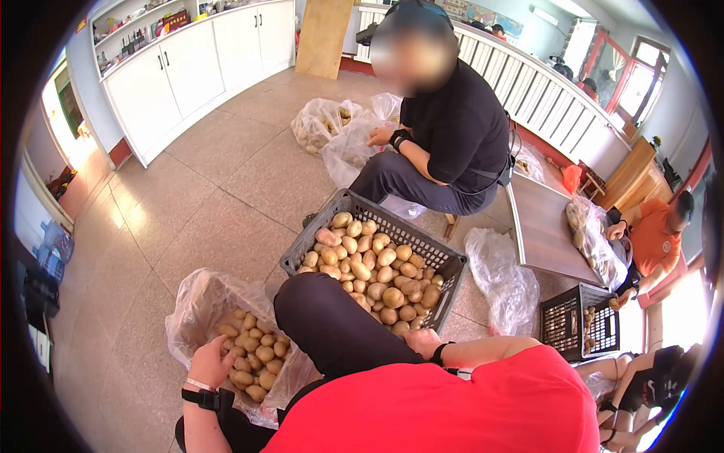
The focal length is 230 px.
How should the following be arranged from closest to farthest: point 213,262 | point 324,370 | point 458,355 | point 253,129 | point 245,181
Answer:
1. point 324,370
2. point 458,355
3. point 213,262
4. point 245,181
5. point 253,129

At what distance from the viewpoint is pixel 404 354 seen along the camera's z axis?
0.431m

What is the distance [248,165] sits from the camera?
113.7 cm

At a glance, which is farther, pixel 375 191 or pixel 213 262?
pixel 213 262

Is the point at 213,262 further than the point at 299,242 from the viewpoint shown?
Yes

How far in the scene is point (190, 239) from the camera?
874 mm

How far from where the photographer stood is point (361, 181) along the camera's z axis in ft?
2.353

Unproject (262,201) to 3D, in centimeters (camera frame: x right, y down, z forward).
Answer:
(-50.3, -14.6, 103.5)

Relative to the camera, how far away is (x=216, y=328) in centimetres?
67.2

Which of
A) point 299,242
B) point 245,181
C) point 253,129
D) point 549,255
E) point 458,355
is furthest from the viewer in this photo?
point 253,129

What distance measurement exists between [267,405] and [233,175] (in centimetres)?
111.3

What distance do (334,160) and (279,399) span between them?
953mm

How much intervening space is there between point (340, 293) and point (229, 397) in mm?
308

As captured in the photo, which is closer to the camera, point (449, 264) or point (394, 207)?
point (449, 264)

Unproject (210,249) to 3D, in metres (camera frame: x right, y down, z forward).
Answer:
(-0.698, 0.083, 0.862)

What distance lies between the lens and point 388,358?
0.413 meters

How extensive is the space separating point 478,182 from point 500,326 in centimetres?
58.1

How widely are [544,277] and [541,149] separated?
1279 mm

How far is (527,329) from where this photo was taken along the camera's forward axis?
2.687ft

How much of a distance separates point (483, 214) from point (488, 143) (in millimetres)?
671

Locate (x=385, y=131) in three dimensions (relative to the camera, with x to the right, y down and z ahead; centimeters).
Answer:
(6.2, -34.2, 74.0)

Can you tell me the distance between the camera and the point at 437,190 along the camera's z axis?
72.3 centimetres

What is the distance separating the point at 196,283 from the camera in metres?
0.612
